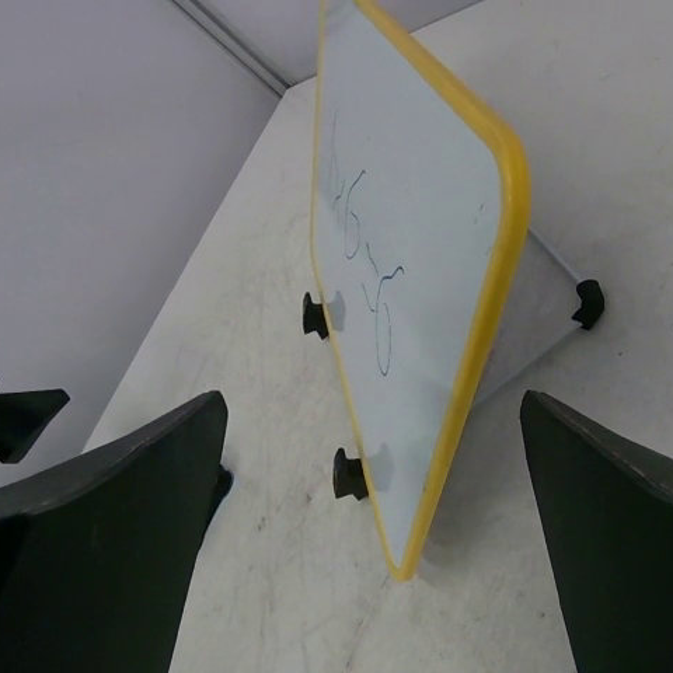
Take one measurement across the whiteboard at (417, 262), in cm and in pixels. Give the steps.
Real span ≈ 21.0 cm
Edges: (405, 578), (426, 53)
Apparent span = √((426 - 405)² + (578 - 53)²) = 525 px
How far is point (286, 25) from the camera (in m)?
0.710
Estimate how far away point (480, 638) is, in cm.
24.0
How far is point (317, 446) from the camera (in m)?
0.383
